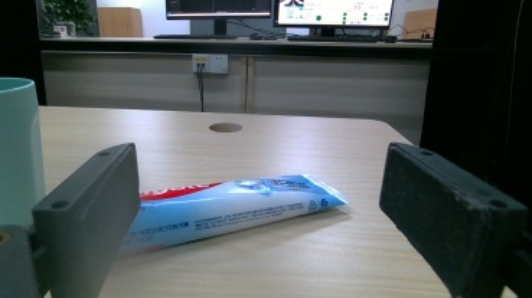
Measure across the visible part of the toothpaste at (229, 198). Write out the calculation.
True span: about 3.5 cm
Edge pixels: (227, 182), (235, 230)
Span in the image = sqrt((235 - 227)^2 + (230 - 182)^2) = 49 px
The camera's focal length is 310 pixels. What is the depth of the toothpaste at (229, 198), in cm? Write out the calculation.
Distance from the camera = focal length * true span / span in the image = 310 * 3.5 / 49 = 22.1 cm
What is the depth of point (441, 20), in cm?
98.9
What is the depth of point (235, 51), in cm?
111.0
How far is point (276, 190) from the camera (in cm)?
23.4
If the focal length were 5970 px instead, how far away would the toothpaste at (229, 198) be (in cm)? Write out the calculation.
Distance from the camera = focal length * true span / span in the image = 5970 * 3.5 / 49 = 426.4 cm
